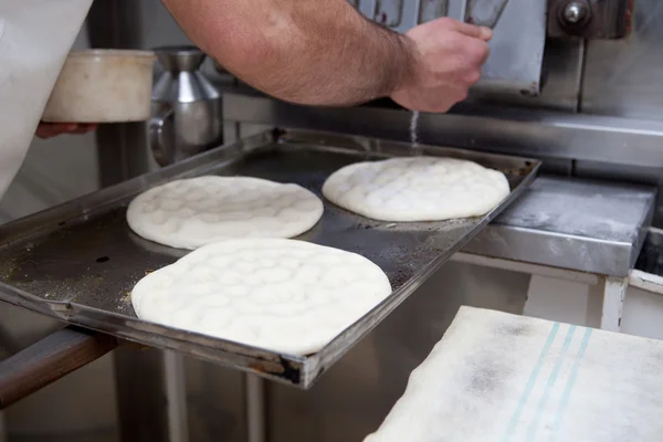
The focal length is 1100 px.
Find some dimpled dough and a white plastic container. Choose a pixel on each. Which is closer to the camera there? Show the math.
Dimpled dough: at (264, 294), depth ~ 107.3 cm
White plastic container: at (103, 87), depth ~ 127.6 cm
Depths: 107.3 < 127.6
Answer: dimpled dough
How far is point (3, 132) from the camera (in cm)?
114.2
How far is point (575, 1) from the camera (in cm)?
132.8
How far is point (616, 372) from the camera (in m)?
0.949
